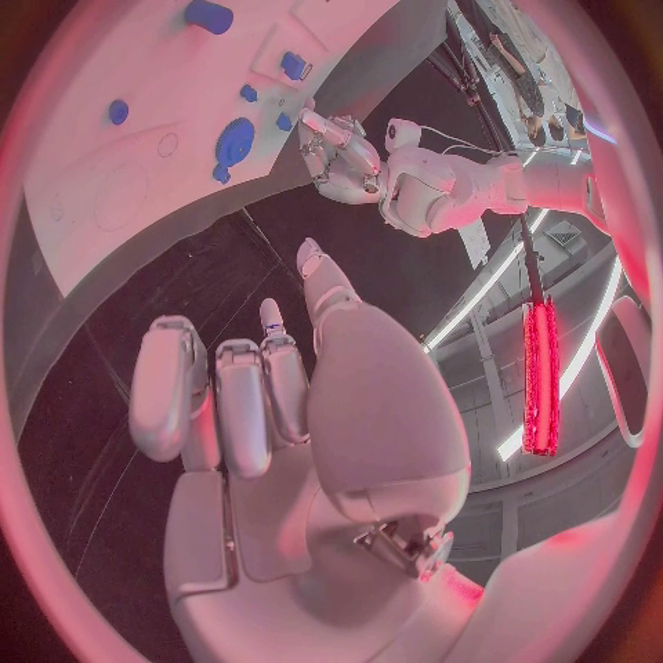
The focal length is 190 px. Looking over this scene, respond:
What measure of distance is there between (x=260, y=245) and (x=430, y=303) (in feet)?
3.529

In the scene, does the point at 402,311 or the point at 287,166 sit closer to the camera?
the point at 287,166

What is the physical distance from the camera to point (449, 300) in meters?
1.087

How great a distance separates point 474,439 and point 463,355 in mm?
1166

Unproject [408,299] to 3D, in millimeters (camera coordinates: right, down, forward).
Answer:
(521, -158, 1097)

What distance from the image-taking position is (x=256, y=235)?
36.46 inches

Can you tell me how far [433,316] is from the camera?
1131 millimetres

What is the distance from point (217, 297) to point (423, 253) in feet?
3.687

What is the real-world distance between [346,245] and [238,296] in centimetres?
61.8

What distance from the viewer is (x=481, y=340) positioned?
86.95 inches

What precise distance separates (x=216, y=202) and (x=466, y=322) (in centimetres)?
369.0

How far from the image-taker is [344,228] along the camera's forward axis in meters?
0.978

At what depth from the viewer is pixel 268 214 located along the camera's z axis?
0.954m

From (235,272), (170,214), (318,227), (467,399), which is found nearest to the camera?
(170,214)

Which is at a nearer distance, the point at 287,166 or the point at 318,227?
the point at 287,166

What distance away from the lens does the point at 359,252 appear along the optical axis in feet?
3.347

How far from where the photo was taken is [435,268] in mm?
1024

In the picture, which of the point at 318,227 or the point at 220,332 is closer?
the point at 220,332

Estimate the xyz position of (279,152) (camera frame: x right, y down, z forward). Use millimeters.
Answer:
(-95, -297, 315)

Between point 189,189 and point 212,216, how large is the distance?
0.103 m

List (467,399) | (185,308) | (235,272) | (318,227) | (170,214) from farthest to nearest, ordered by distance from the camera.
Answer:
(467,399) > (318,227) > (235,272) > (185,308) > (170,214)

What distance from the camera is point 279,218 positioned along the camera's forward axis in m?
0.966

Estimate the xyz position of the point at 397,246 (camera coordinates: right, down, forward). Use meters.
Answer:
(0.418, -0.391, 0.996)
